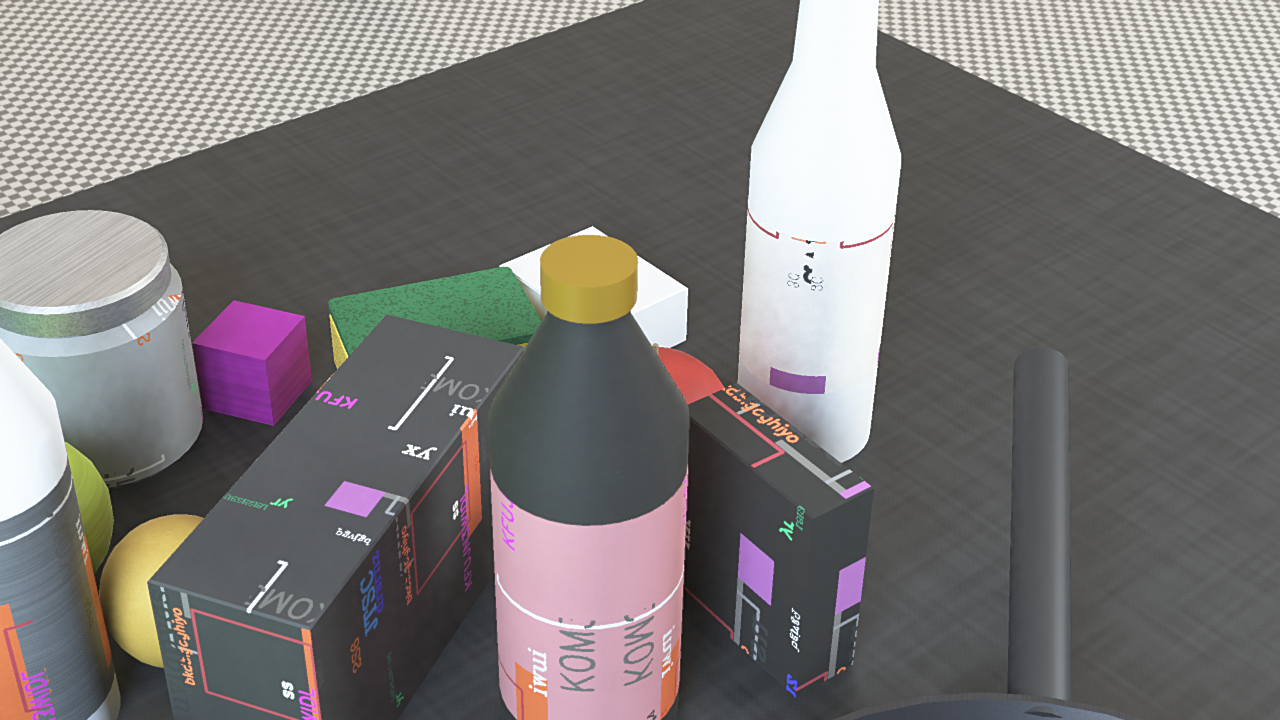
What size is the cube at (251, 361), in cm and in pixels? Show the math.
Real size ≈ 5.5 cm
Opposite edges: (193, 349), (310, 375)
Apparent size = √((310 - 193)² + (375 - 349)²) = 120 px
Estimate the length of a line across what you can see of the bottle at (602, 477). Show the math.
Real size ≈ 6.3 cm
Opposite edges: (491, 477), (687, 477)
Apparent size = 687 - 491 = 196 px
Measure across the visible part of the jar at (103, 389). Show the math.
Real size ≈ 11.8 cm
Opposite edges: (75, 211), (119, 487)
Apparent size = √((119 - 75)² + (487 - 211)²) = 279 px
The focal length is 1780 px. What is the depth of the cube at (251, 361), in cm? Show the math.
Depth = focal length × real size / apparent size = 1780 × 5.5 / 120 = 81.6 cm
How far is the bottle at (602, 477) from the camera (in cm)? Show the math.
Depth = focal length × real size / apparent size = 1780 × 6.3 / 196 = 57.2 cm
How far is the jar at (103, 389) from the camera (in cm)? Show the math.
Depth = focal length × real size / apparent size = 1780 × 11.8 / 279 = 75.3 cm
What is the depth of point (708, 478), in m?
0.66
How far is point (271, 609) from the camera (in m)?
0.56
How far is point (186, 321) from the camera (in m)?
0.75
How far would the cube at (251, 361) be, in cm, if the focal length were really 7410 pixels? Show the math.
Depth = focal length × real size / apparent size = 7410 × 5.5 / 120 = 339.6 cm
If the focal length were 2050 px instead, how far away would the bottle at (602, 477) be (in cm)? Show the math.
Depth = focal length × real size / apparent size = 2050 × 6.3 / 196 = 65.9 cm
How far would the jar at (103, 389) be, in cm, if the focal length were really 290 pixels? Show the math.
Depth = focal length × real size / apparent size = 290 × 11.8 / 279 = 12.3 cm
